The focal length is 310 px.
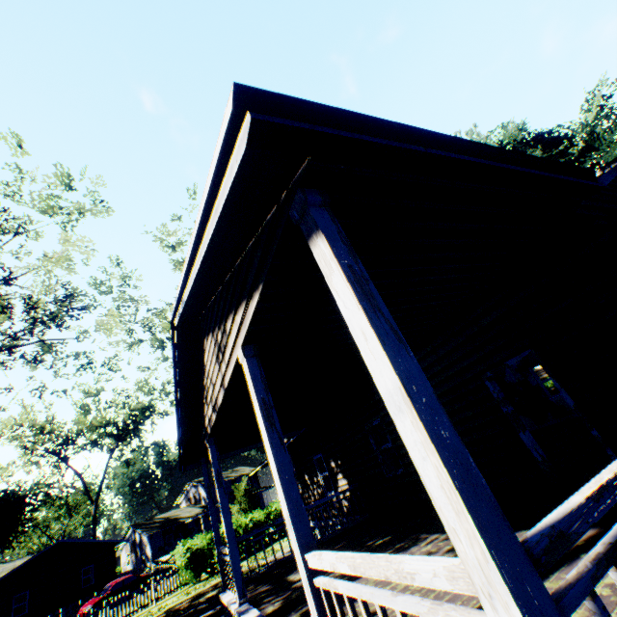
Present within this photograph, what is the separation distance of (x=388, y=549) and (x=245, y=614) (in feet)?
9.76

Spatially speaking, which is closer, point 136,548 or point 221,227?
point 221,227

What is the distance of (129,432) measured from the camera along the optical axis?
50344 millimetres

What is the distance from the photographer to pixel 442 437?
1.51 meters

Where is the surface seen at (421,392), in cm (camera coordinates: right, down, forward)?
(60, 45, 163)

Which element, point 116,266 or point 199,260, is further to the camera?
point 116,266

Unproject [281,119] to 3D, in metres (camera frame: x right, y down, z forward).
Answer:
(-0.15, -1.09, 1.78)

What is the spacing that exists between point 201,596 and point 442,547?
52.1 feet

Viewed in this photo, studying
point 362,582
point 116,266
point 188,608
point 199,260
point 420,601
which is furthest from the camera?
point 116,266

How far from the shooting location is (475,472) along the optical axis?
1464 millimetres

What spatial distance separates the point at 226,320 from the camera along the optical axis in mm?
4855

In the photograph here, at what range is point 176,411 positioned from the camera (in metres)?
8.48

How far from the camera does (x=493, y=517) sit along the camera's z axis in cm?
137

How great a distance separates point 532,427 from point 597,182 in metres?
15.5

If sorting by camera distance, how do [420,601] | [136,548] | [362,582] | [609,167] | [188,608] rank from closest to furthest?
[420,601] < [609,167] < [362,582] < [188,608] < [136,548]

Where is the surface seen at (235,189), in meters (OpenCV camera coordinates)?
(-0.51, -0.84, 2.17)

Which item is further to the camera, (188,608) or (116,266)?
(116,266)

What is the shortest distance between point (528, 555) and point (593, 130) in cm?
4180

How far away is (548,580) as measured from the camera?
315 cm

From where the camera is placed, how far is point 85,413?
43844 millimetres

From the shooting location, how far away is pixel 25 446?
46.6 meters

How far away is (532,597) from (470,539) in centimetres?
26

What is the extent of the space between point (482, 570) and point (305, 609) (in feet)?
17.7
